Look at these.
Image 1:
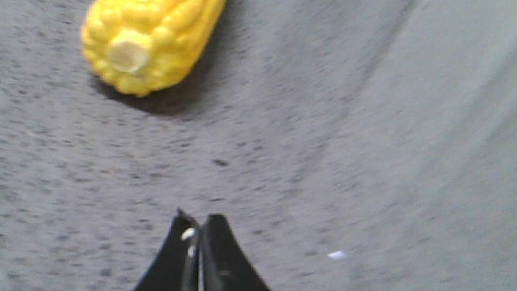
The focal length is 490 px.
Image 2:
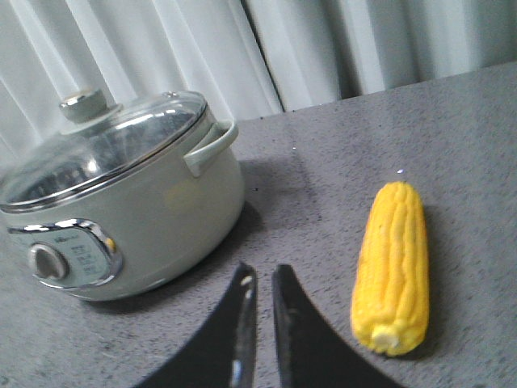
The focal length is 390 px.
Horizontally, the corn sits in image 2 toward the right.
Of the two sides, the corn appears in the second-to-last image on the left.
